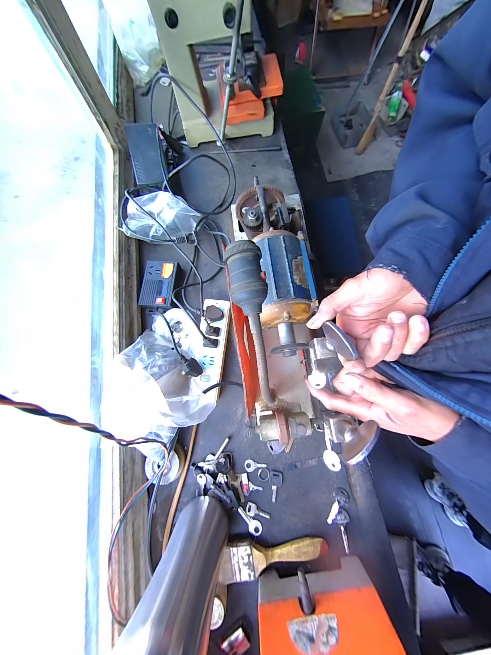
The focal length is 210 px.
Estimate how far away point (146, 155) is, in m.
0.45
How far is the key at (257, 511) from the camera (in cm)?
36.1
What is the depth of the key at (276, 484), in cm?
36.5
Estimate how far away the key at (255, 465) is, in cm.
37.7
